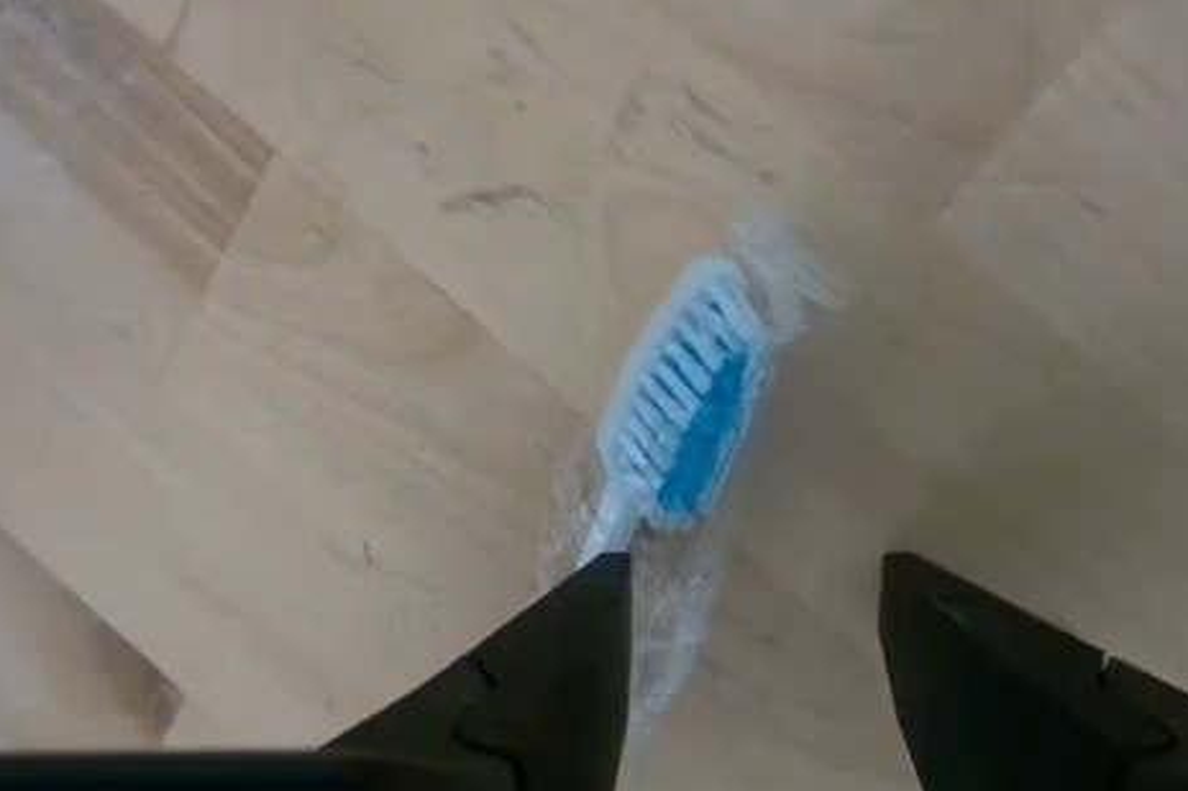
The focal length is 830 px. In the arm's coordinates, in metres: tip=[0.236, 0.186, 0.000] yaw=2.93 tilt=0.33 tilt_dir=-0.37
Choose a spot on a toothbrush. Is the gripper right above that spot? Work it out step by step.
Toothbrush: pixel (682, 426)
Going straight down, the gripper lands at: (754, 582)
Error right in the picture ≈ -0.009 m
Error up in the picture ≈ 0.023 m
Picture right, in the arm's axes = (cos(yaw), sin(yaw)) = (cos(2.93), sin(2.93)) = (-0.978, 0.210)
Picture up, in the arm's axes = (-sin(yaw), cos(yaw)) = (-0.210, -0.978)
Move = error right × picture right + error up × picture up = -0.009 × (-0.978, 0.210) + 0.023 × (-0.210, -0.978) = (0.004, -0.024) m
New position = tip + move = (0.236, 0.186) + (0.004, -0.024) = (0.240, 0.162) m
Length of the move = √(0.004² + (-0.024)²) = 0.024 m
Lined up (within 0.02 m)? 0.024 ≥ 0.02, so no
